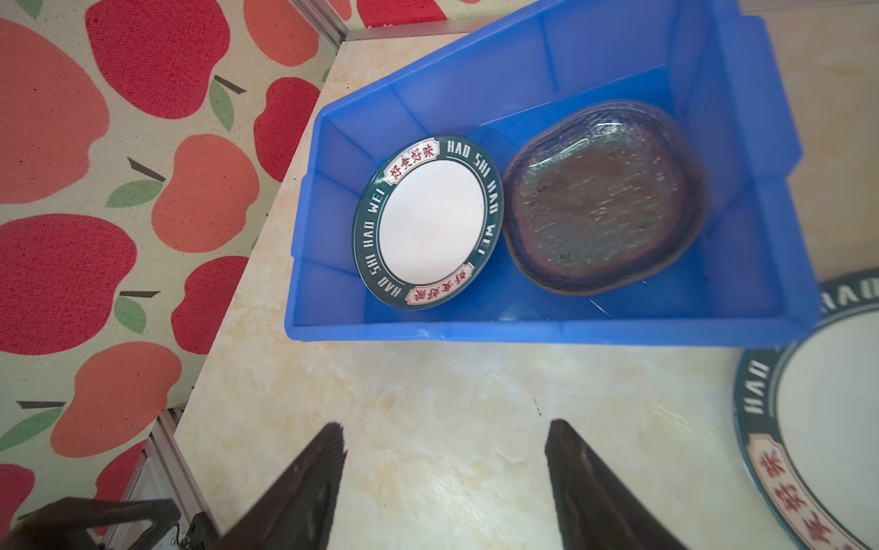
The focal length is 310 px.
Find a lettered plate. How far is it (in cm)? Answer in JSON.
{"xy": [428, 216], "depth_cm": 34.8}
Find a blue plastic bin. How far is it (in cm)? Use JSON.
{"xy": [682, 56], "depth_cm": 23.3}
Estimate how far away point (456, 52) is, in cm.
27.1
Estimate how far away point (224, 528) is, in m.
0.411
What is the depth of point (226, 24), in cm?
47.2
